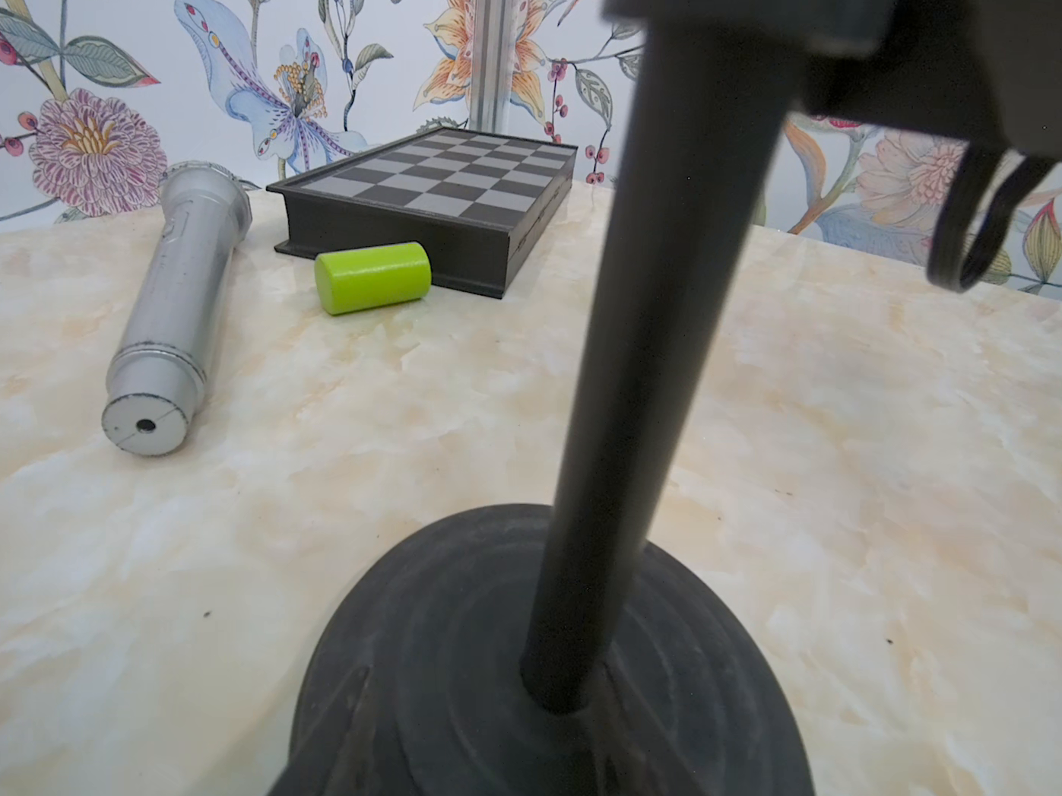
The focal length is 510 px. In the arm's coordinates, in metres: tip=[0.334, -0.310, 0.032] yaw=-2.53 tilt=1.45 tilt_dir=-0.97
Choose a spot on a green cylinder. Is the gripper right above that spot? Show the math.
Green cylinder: at (366, 277)
Spot straight below the gripper: (486, 710)
Error right in the picture ≈ -0.064 m
Error up in the picture ≈ 0.208 m
Picture right, in the arm's axes = (cos(yaw), sin(yaw)) = (cos(-2.53), sin(-2.53)) = (-0.819, -0.574)
Picture up, in the arm's axes = (-sin(yaw), cos(yaw)) = (0.574, -0.819)
Move = error right * picture right + error up * picture up = -0.064 * (-0.819, -0.574) + 0.208 * (0.574, -0.819) = (0.172, -0.134) m
Goal = tip + move = (0.334, -0.310) + (0.172, -0.134) = (0.506, -0.444) m
Distance to move = sqrt(0.172^2 + (-0.134)^2) = 0.218 m
Lined up (within 0.02 m)? 0.218 >= 0.02, so no
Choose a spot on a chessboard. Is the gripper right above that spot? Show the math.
Chessboard: at (461, 192)
Spot straight below the gripper: (486, 710)
Error right in the picture ≈ -0.021 m
Error up in the picture ≈ 0.324 m
Picture right, in the arm's axes = (cos(yaw), sin(yaw)) = (cos(-2.53), sin(-2.53)) = (-0.819, -0.574)
Picture up, in the arm's axes = (-sin(yaw), cos(yaw)) = (0.574, -0.819)
Move = error right * picture right + error up * picture up = -0.021 * (-0.819, -0.574) + 0.324 * (0.574, -0.819) = (0.203, -0.253) m
Goal = tip + move = (0.334, -0.310) + (0.203, -0.253) = (0.537, -0.563) m
Distance to move = sqrt(0.203^2 + (-0.253)^2) = 0.324 m
Lined up (within 0.02 m)? 0.324 >= 0.02, so no
